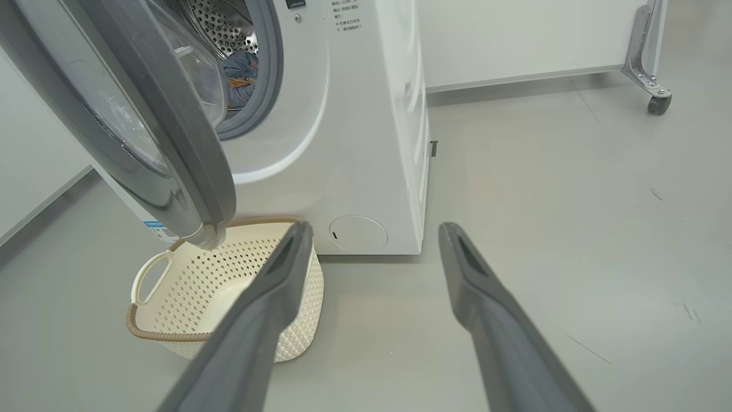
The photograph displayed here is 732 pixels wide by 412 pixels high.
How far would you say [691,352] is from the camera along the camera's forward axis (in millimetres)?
421

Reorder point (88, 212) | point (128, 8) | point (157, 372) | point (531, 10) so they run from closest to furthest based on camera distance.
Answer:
point (128, 8) → point (157, 372) → point (531, 10) → point (88, 212)

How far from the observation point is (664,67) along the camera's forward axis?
41.81 inches

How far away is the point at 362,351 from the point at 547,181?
0.573 metres

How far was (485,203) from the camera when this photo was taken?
74.6 cm

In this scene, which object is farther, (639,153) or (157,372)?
(639,153)

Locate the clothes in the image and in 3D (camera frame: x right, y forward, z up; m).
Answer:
[241, 74], at (-0.230, 0.599, 0.241)

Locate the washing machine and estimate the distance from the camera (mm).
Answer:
(375,131), 462 mm

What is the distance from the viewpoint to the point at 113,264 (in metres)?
0.847

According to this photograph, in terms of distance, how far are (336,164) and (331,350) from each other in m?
0.318

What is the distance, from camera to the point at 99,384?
56.7cm

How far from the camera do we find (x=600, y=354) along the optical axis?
0.448 meters

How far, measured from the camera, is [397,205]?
550 mm

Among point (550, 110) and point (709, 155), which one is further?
point (550, 110)

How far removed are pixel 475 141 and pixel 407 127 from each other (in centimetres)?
51.2

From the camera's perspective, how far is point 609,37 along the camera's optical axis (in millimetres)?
913

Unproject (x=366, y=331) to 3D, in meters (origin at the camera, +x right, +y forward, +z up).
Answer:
(0.000, 0.556, -0.221)

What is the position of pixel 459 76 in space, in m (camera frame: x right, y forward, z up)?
(0.297, 1.059, 0.415)

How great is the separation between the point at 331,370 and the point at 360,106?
0.415 metres
